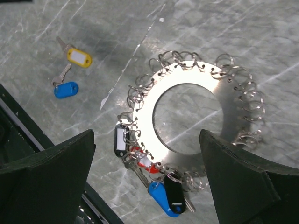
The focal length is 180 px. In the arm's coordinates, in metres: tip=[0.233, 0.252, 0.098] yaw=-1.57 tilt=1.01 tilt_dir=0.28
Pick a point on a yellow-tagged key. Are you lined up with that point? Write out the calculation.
Yellow-tagged key: at (78, 57)
Spot straight below the gripper: (176, 130)
Error right in the picture ≈ -0.156 m
Error up in the picture ≈ 0.113 m
Picture right, in the arm's axes = (cos(yaw), sin(yaw)) = (cos(-1.57), sin(-1.57)) = (0.001, -1.000)
Picture up, in the arm's axes = (-sin(yaw), cos(yaw)) = (1.000, 0.001)
Move = error right * picture right + error up * picture up = -0.156 * (0.001, -1.000) + 0.113 * (1.000, 0.001) = (0.113, 0.156) m
New position = tip + move = (0.233, 0.252) + (0.113, 0.156) = (0.346, 0.408) m
Length of the move = sqrt(0.113^2 + 0.156^2) = 0.193 m
Lined up (within 0.02 m)? 0.193 >= 0.02, so no
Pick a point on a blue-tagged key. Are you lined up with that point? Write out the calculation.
Blue-tagged key: at (66, 90)
Spot straight below the gripper: (176, 130)
Error right in the picture ≈ -0.181 m
Error up in the picture ≈ 0.062 m
Picture right, in the arm's axes = (cos(yaw), sin(yaw)) = (cos(-1.57), sin(-1.57)) = (0.001, -1.000)
Picture up, in the arm's axes = (-sin(yaw), cos(yaw)) = (1.000, 0.001)
Move = error right * picture right + error up * picture up = -0.181 * (0.001, -1.000) + 0.062 * (1.000, 0.001) = (0.062, 0.181) m
New position = tip + move = (0.233, 0.252) + (0.062, 0.181) = (0.295, 0.433) m
Length of the move = sqrt(0.062^2 + 0.181^2) = 0.191 m
Lined up (within 0.02 m)? 0.191 >= 0.02, so no
